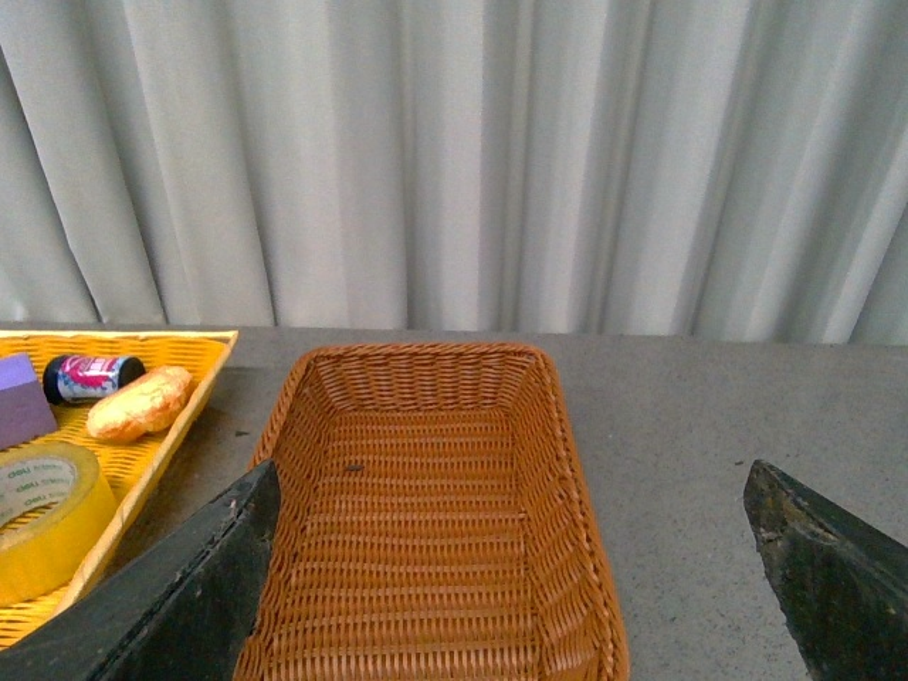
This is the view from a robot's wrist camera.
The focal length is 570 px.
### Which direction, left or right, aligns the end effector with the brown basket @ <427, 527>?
left

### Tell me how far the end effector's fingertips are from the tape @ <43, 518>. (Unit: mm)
405

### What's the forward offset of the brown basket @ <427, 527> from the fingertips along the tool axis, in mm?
229

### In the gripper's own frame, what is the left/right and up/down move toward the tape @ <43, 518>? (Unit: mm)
left: 284, down: 217

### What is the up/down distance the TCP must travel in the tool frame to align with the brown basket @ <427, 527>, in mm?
down: 266

